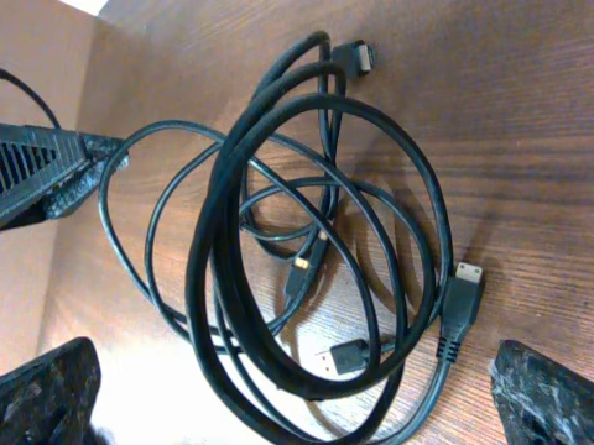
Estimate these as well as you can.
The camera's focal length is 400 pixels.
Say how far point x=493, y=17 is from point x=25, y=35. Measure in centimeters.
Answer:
96.8 cm.
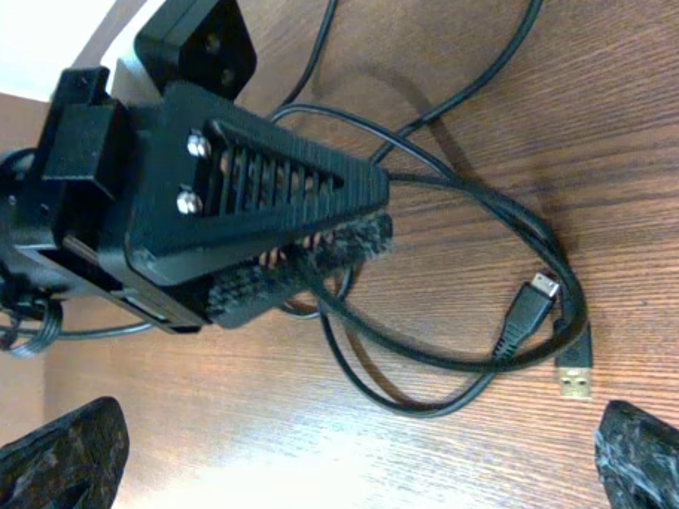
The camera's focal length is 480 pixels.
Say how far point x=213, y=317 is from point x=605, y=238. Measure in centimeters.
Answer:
16.3 cm.
